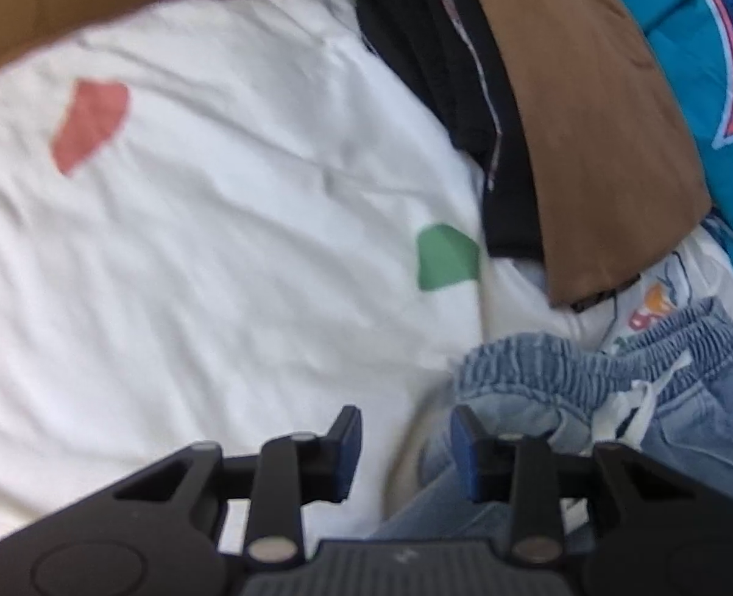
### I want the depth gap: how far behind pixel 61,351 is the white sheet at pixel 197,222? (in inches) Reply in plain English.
1.8 in farther.

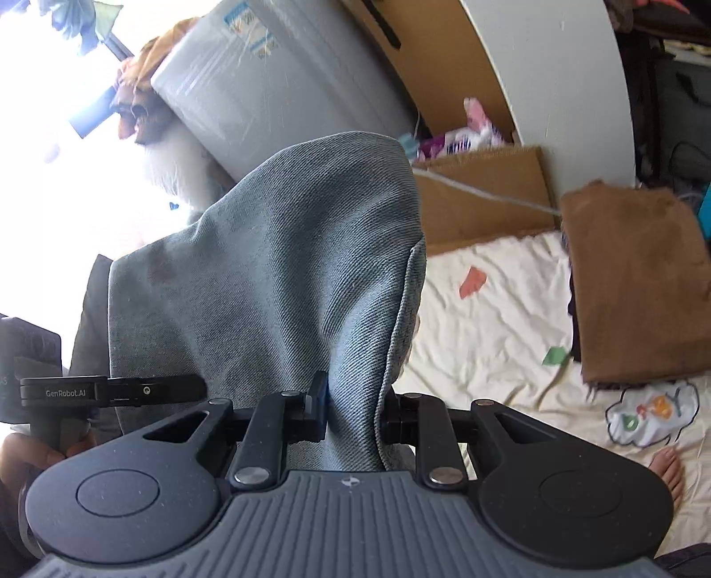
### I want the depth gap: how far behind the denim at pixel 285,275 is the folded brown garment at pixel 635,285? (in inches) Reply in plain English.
8.8 in farther.

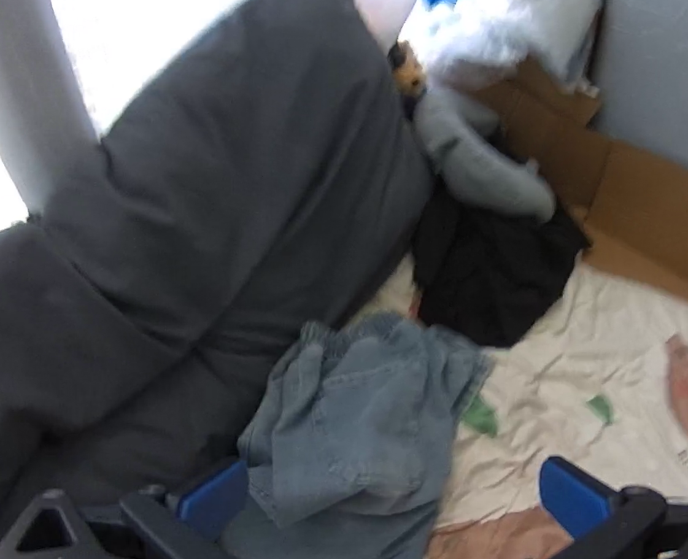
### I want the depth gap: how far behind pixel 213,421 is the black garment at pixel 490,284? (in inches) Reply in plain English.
6.6 in farther.

